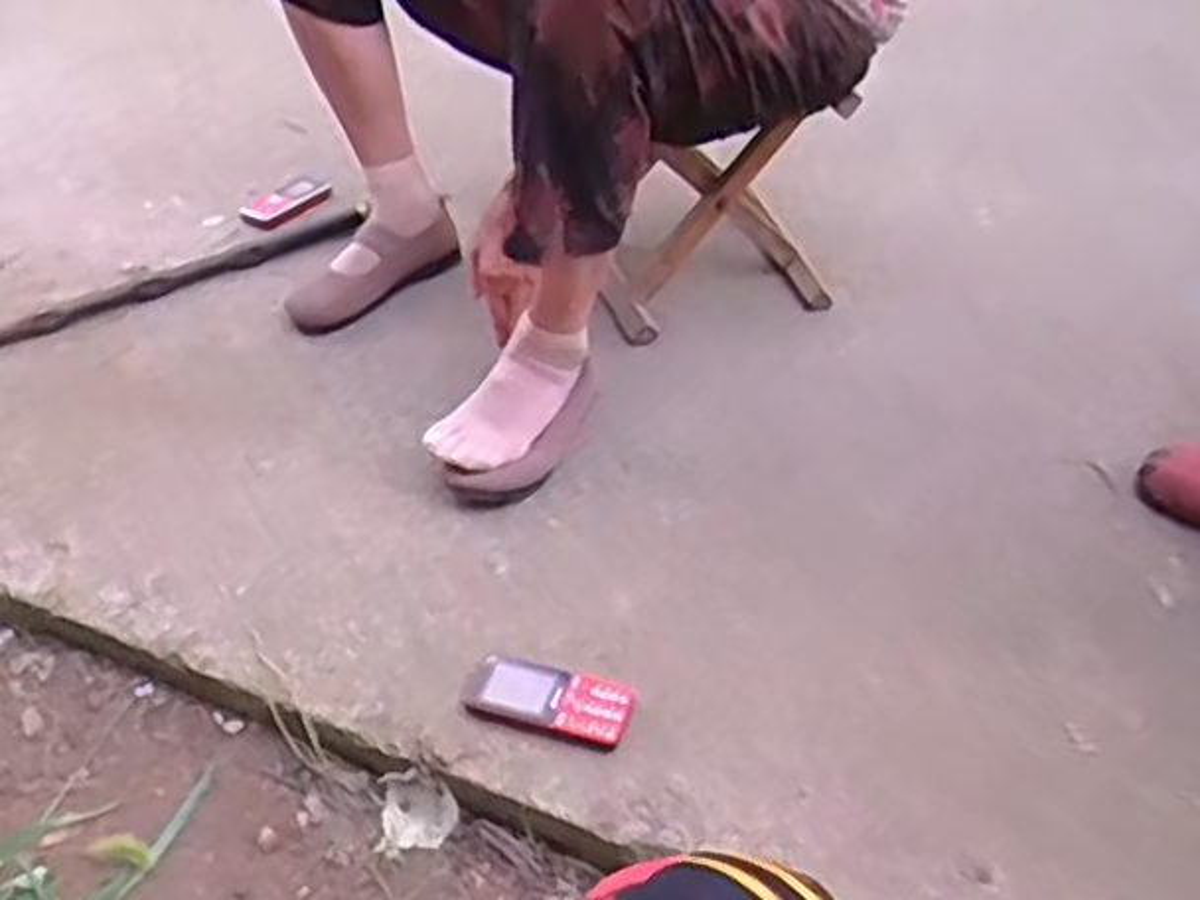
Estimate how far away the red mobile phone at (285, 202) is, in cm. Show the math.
Edges: (244, 222), (327, 181)
Actual size parallel to the image plane ≈ 12.3 cm
Size in the image = sqrt((327 - 244)^2 + (222 - 181)^2) = 93 px
Focal length ≈ 1210 px
Depth = focal length * actual size / size in the image = 1210 * 12.3 / 93 = 160.0 cm
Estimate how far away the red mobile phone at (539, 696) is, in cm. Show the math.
Edges: (470, 678), (629, 720)
Actual size parallel to the image plane ≈ 12.9 cm
Size in the image = sqrt((629 - 470)^2 + (720 - 678)^2) = 164 px
Depth = focal length * actual size / size in the image = 1210 * 12.9 / 164 = 95.2 cm
